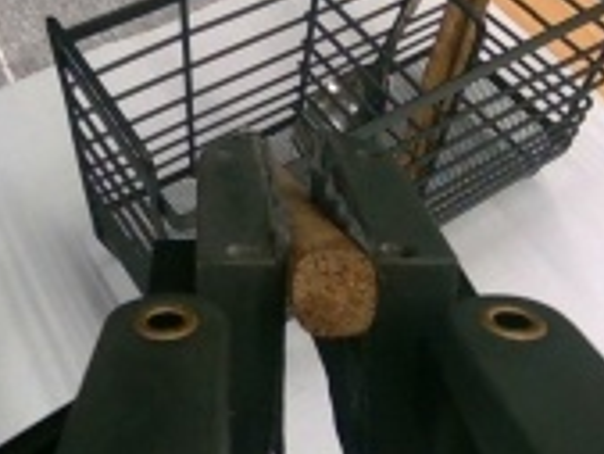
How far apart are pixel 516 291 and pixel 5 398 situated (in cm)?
21.7

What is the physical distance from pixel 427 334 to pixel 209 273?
22 millimetres

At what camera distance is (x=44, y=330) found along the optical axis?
0.315m

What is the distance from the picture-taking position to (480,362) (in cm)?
6.8

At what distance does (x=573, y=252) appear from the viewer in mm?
365

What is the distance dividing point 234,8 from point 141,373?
387 millimetres

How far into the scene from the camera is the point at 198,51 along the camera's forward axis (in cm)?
41.0

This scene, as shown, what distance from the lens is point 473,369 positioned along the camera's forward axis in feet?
0.226

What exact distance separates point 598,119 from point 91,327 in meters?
0.273

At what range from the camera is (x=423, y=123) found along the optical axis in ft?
1.005

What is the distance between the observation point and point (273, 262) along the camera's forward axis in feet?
0.259

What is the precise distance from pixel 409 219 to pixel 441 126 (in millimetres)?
231

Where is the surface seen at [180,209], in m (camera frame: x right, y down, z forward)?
(-0.056, -0.008, 0.351)

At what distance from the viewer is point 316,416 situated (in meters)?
0.310

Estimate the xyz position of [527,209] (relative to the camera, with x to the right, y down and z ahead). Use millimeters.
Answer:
(103, -9, 375)

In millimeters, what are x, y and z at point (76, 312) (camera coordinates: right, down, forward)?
(-94, 36, 321)

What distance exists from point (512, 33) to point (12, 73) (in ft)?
3.356

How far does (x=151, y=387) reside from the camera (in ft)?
0.203
